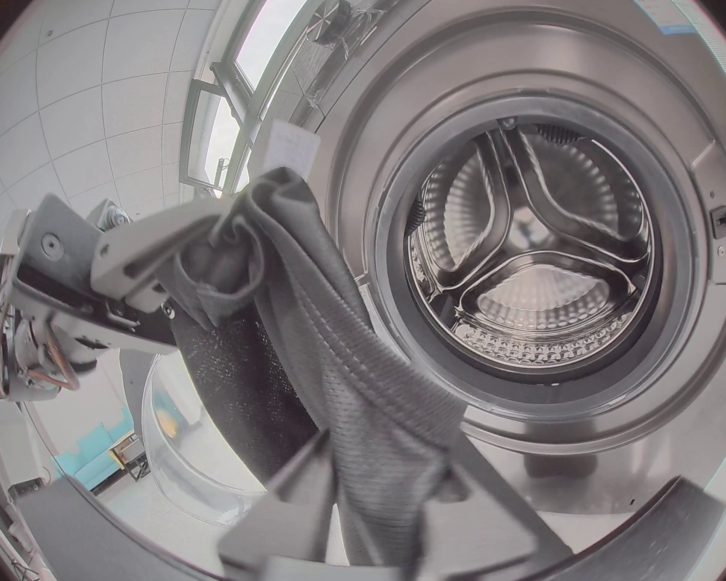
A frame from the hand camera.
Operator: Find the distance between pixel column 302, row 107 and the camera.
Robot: 8.4 inches
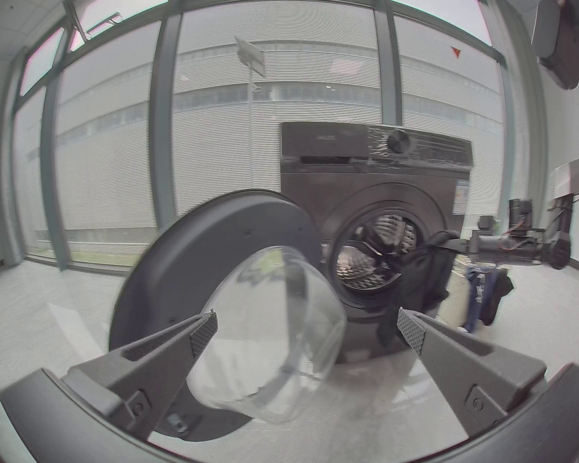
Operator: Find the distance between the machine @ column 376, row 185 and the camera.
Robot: 17.7 inches
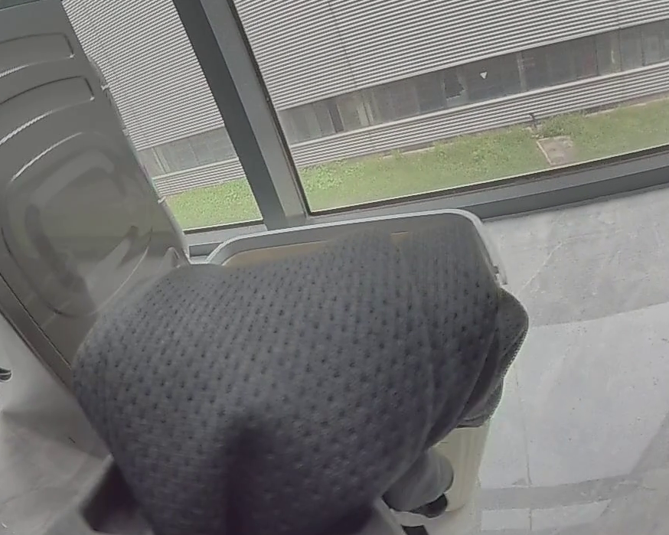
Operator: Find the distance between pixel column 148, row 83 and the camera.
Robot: 36.9 inches
